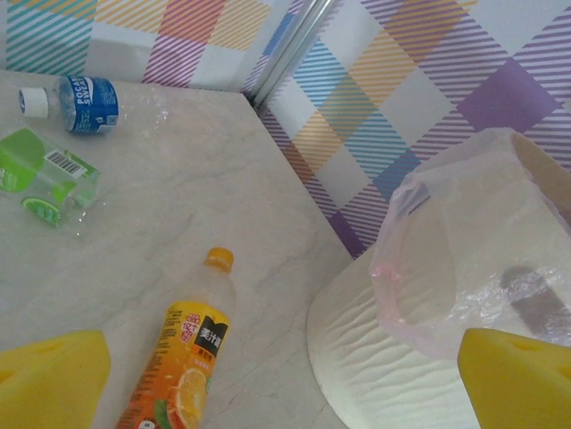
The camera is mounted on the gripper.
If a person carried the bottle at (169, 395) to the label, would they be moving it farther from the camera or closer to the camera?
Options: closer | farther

farther

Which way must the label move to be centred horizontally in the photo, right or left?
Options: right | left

right

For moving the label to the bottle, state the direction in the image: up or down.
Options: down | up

down

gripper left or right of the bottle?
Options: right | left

right

